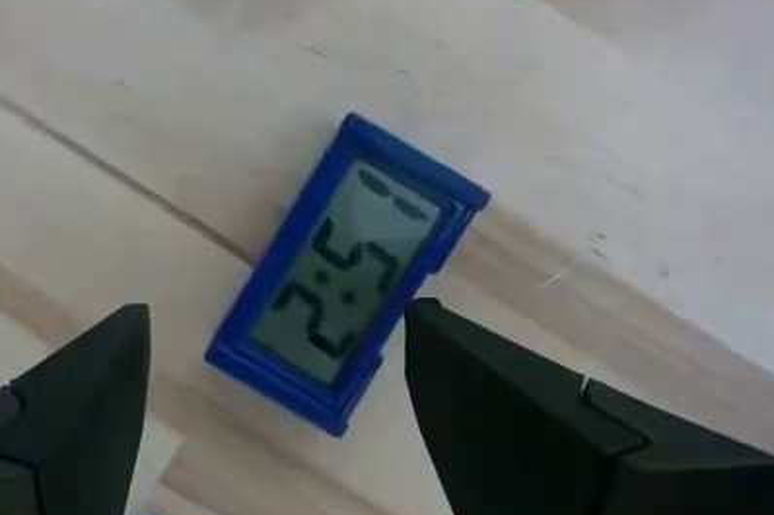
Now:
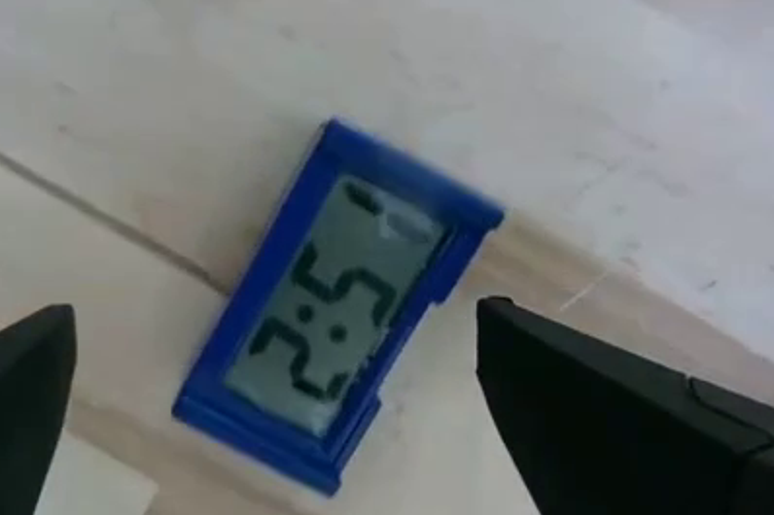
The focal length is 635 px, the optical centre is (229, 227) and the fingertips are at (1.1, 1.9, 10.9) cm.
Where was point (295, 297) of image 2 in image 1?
[313, 263]
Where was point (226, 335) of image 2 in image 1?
[251, 297]
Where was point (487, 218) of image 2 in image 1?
[475, 203]
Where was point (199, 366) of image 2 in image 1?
[227, 322]
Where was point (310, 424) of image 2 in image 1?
[322, 374]
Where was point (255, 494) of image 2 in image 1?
[270, 443]
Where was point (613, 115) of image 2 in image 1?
[581, 127]
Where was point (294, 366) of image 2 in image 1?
[310, 323]
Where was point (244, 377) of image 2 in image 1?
[266, 332]
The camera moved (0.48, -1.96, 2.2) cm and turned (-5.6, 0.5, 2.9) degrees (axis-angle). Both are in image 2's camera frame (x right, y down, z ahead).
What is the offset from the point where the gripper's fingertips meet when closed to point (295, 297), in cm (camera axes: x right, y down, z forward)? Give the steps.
Match in image 1: (313, 263)
Lens distortion: small
Corrected for the turn = (313, 263) rotated by (5.6, -0.5, -2.9) degrees = (307, 197)
Shift in y = 197 − 297 = -100 px
Pixels from centre = 197 − 227 = -30 px
Depth = (focal length × move down − pixels from centre × move ahead) ÷ shift = (635 × (-1.96) − (-30) × 2.2) ÷ (-100) = (-1244.6 − (-66)) ÷ (-100) = -1178.6 ÷ (-100) = 11.8 cm
Right of the camera = (x − centre x) × depth ÷ focal length = (295 − 229) × 11.8 ÷ 635 = 1.2 cm
Down from the camera = (y − centre y) × depth ÷ focal length = (297 − 227) × 11.8 ÷ 635 = 1.3 cm
Offset = (right, down, depth) − fingertips = (1.2, 1.3, 11.8) − (1.1, 1.9, 10.9) = (0.1, -0.6, 0.9) cm
Between the fingers? maybe
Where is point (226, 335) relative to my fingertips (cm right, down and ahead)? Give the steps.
Match in image 1: (251, 297)
Lens distortion: small
Corrected for the turn = (251, 297) rotated by (5.6, -0.5, -2.9) degrees = (247, 234)
Shift in y = 234 − 335 = -101 px
Pixels from centre = 234 − 227 = 7 px
Depth = (focal length × move down − pixels from centre × move ahead) ÷ shift = (635 × (-1.96) − 7 × 2.2) ÷ (-101) = (-1244.6 − 15.4) ÷ (-101) = -1260 ÷ (-101) = 12.5 cm
Right of the camera = (x − centre x) × depth ÷ focal length = (226 − 229) × 12.5 ÷ 635 = -0.1 cm
Down from the camera = (y − centre y) × depth ÷ focal length = (335 − 227) × 12.5 ÷ 635 = 2.1 cm
Offset = (right, down, depth) − fingertips = (-0.1, 2.1, 12.5) − (1.1, 1.9, 10.9) = (-1.2, 0.2, 1.6) cm
Between the fingers? maybe
